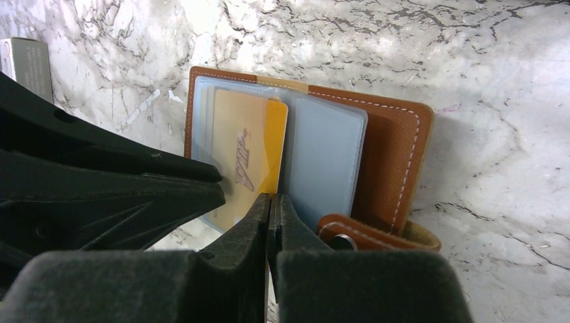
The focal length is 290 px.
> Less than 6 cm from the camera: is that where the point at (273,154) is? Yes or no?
no
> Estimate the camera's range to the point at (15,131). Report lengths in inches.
4.7 in
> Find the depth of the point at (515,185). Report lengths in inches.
4.0 in
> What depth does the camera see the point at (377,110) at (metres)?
0.108 m
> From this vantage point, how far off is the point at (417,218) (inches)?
4.9 in
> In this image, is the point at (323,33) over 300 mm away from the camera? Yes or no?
no
